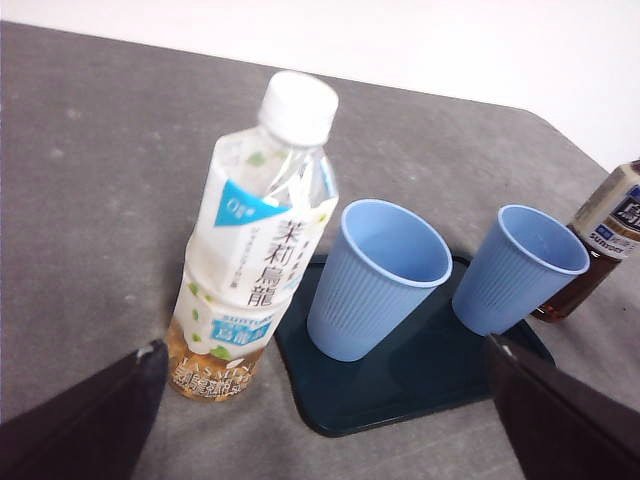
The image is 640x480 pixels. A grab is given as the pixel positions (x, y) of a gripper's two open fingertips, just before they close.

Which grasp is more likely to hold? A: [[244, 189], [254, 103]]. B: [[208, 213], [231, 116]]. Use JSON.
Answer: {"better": "A", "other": "slips"}

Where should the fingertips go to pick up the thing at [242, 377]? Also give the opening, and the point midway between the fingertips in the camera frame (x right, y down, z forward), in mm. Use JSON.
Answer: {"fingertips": [[214, 129], [340, 185]], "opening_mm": 60, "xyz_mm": [-22, -36, 200]}

